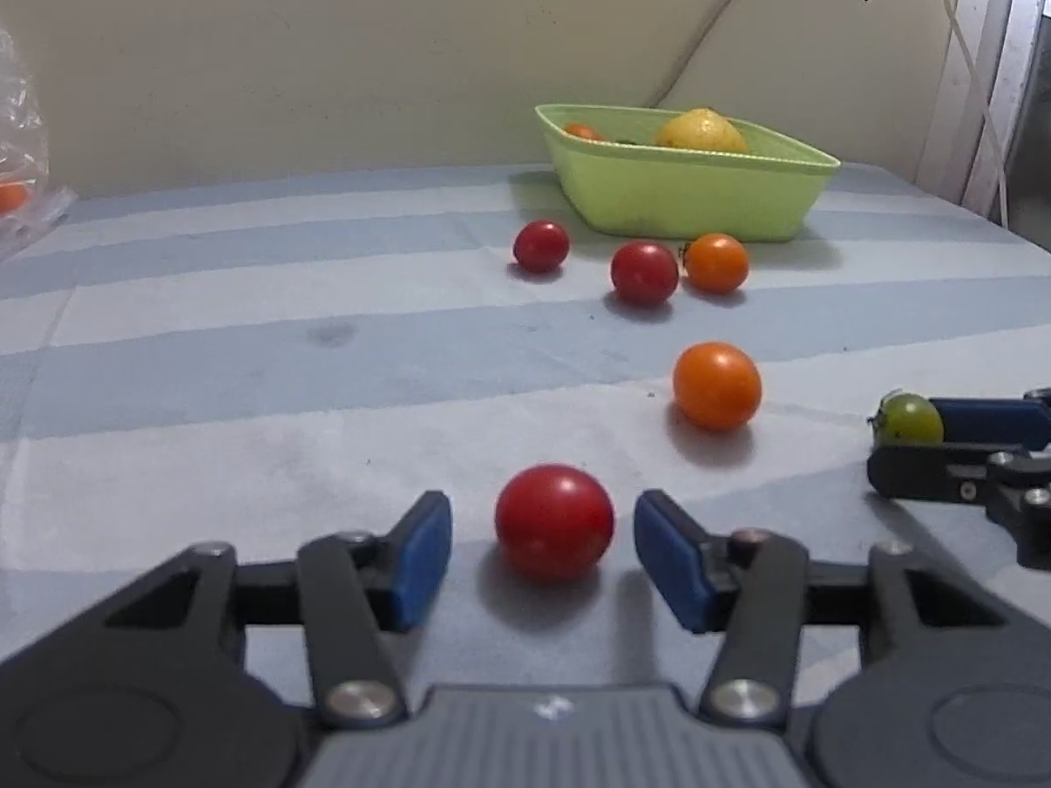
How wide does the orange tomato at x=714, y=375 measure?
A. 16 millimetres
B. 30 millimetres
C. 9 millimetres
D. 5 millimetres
B
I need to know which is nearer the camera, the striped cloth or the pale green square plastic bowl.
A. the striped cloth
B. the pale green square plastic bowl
A
